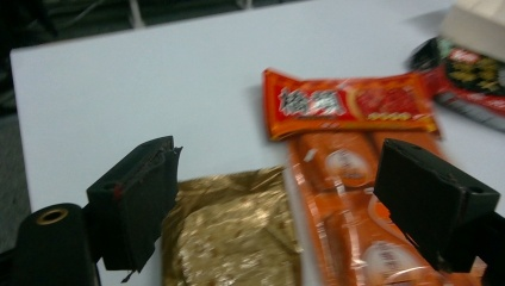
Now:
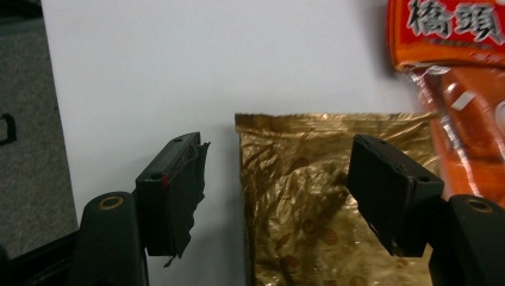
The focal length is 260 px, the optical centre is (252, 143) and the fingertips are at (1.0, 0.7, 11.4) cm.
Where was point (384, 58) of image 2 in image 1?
[267, 133]
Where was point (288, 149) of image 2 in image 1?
[190, 202]
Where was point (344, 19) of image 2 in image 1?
[240, 109]
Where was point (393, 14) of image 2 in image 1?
[268, 104]
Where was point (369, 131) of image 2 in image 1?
[243, 184]
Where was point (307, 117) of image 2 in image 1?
[204, 179]
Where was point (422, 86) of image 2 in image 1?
[291, 149]
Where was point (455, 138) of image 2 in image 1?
[308, 180]
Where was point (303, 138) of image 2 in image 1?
[203, 194]
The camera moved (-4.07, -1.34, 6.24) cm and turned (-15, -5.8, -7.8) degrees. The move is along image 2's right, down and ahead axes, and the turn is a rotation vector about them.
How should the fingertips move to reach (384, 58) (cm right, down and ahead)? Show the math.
In image 1: (267, 133)
Lens distortion: small
Corrected for the turn = (267, 133) rotated by (15, 5.8, 7.8) degrees = (301, 66)
Shift in x = 301 − 384 = -83 px
Pixels from centre = 301 − 252 = 49 px
Depth = (focal length × move right − pixels from centre × move ahead) ÷ shift = (260 × (-4.07) − 49 × 6.24) ÷ (-83) = (-1058.2 − 305.76) ÷ (-83) = -1363.96 ÷ (-83) = 16.4 cm
Right of the camera = (x − centre x) × depth ÷ focal length = (384 − 252) × 16.4 ÷ 260 = 8.3 cm
Down from the camera = (y − centre y) × depth ÷ focal length = (58 − 143) × 16.4 ÷ 260 = -5.4 cm
Offset = (right, down, depth) − fingertips = (8.3, -5.4, 16.4) − (1.0, 0.7, 11.4) = (7.3, -6.1, 5.0) cm
Would closing now pinch that exact spot? no
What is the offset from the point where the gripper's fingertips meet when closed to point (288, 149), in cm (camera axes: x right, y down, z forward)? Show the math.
In image 1: (190, 202)
Lens distortion: small
Corrected for the turn = (190, 202) rotated by (15, 5.8, 7.8) degrees = (216, 126)
Shift in x = 216 − 288 = -72 px
Pixels from centre = 216 − 252 = -36 px
Depth = (focal length × move right − pixels from centre × move ahead) ÷ shift = (260 × (-4.07) − (-36) × 6.24) ÷ (-72) = (-1058.2 − (-224.64)) ÷ (-72) = -833.56 ÷ (-72) = 11.6 cm
Right of the camera = (x − centre x) × depth ÷ focal length = (288 − 252) × 11.6 ÷ 260 = 1.6 cm
Down from the camera = (y − centre y) × depth ÷ focal length = (149 − 143) × 11.6 ÷ 260 = 0.3 cm
Offset = (right, down, depth) − fingertips = (1.6, 0.3, 11.6) − (1.0, 0.7, 11.4) = (0.6, -0.4, 0.2) cm
Would closing now pinch that exact spot? yes
